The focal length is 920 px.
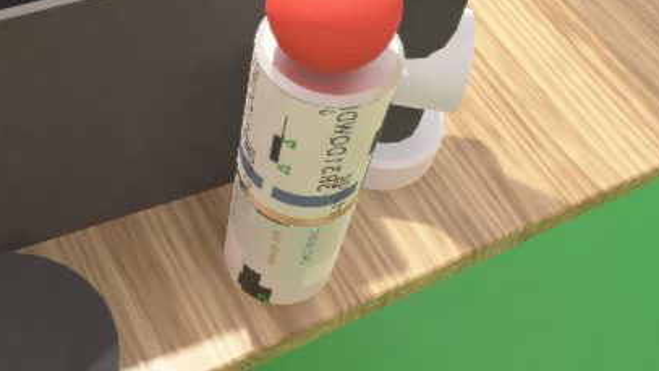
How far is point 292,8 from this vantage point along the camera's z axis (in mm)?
400

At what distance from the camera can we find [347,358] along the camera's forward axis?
4.464 feet

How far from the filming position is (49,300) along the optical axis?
22.65 inches

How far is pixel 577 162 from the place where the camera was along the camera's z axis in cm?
72.2

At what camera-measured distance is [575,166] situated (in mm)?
720
